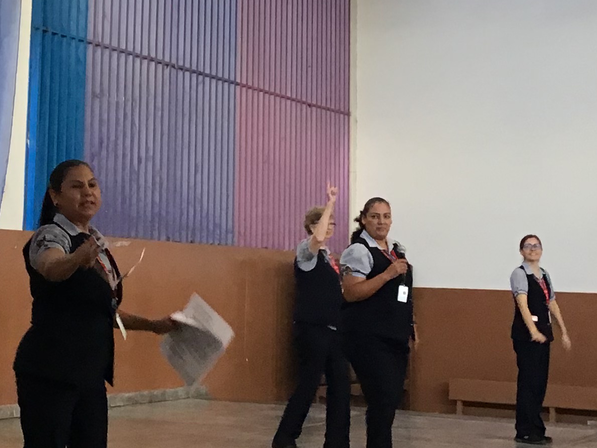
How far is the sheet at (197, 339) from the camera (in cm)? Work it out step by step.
Opposite edges: (170, 364), (220, 315)
Actual size: about 24.6 cm
Apparent size = sqrt((220 - 170)^2 + (364 - 315)^2) = 70 px
Focal length: about 1470 px
Distance from the camera = focal length * actual size / apparent size = 1470 * 24.6 / 70 = 516.6 cm
